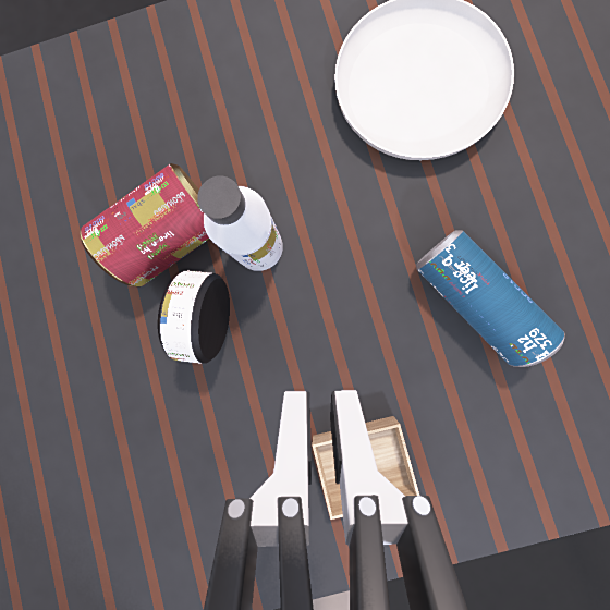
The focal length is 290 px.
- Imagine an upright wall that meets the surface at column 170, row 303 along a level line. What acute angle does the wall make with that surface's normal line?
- 12 deg
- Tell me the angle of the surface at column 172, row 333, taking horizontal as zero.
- 22 deg
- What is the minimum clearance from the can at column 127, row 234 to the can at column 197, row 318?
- 2.3 cm
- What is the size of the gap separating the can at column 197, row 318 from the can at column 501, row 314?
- 19.1 cm
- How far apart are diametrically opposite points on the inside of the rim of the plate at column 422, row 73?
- 17.9 cm
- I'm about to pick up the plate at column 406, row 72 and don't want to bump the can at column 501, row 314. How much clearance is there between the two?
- 8.2 cm
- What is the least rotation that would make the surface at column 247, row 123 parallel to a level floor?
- 0 deg
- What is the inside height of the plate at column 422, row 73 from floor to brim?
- 1.7 cm
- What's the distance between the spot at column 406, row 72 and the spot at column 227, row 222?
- 28.7 cm
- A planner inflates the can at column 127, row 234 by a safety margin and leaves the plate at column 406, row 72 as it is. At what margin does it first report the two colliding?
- 17.1 cm
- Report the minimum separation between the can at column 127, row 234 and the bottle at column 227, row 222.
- 0.8 cm
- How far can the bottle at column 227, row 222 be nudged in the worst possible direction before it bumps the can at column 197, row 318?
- 2.2 cm
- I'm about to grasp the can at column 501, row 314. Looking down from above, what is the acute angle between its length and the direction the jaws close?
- 49 deg
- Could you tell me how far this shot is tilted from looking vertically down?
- 5 deg
